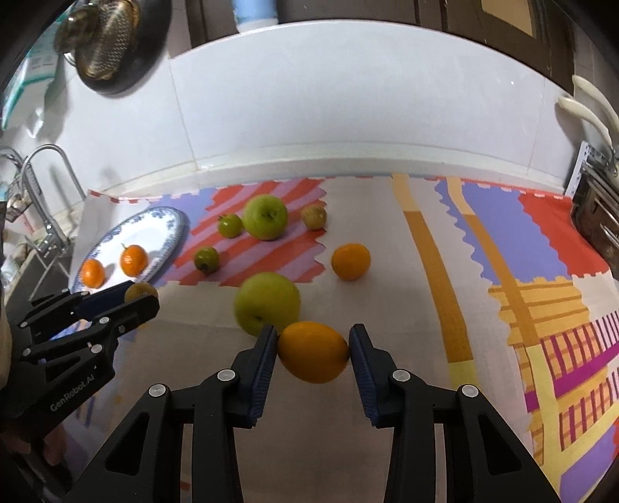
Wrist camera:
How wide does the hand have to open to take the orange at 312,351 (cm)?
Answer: 3 cm.
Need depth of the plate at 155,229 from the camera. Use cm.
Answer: 30 cm.
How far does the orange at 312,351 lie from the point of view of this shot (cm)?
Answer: 10 cm.
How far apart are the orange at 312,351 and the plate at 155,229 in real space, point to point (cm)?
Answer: 33 cm.
